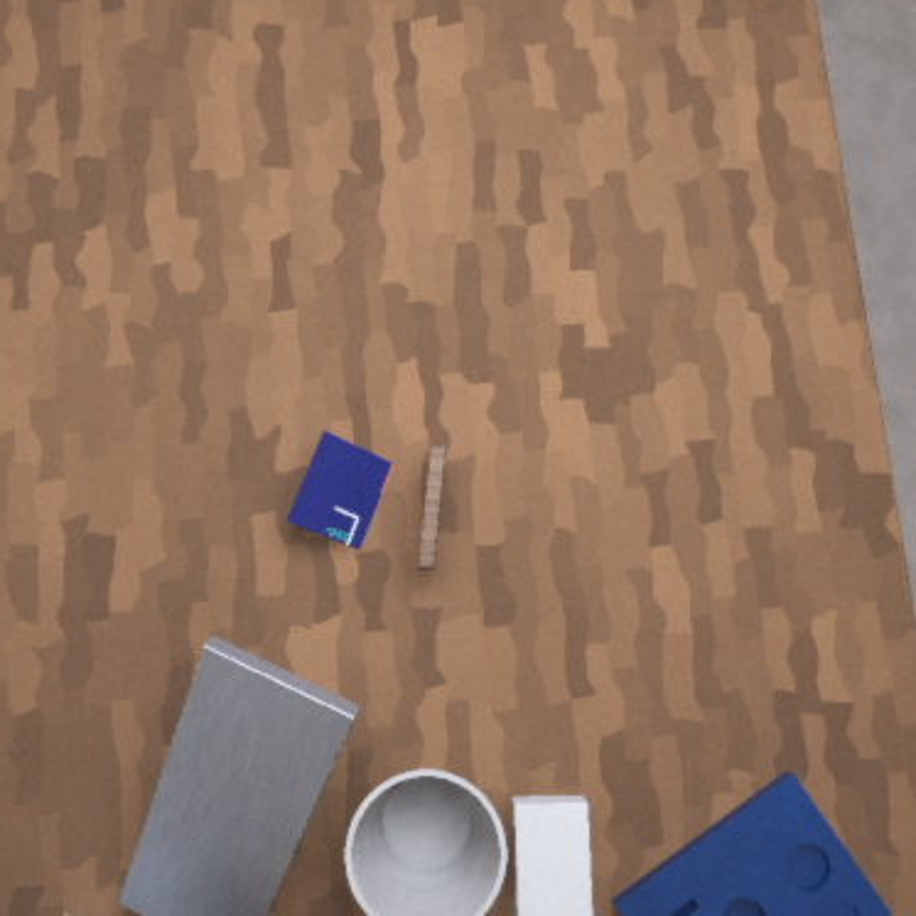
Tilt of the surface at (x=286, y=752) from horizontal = 33 deg
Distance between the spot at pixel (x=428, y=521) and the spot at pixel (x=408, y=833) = 6.9 inches
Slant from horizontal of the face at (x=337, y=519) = 39 deg
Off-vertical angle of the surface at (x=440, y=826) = 90 deg
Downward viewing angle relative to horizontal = 81 deg
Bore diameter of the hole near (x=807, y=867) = 1.0 inches
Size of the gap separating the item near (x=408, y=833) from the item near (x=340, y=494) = 5.0 inches
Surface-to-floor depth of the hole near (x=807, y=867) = 0.3 inches
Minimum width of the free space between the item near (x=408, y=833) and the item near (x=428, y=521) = 4.1 inches
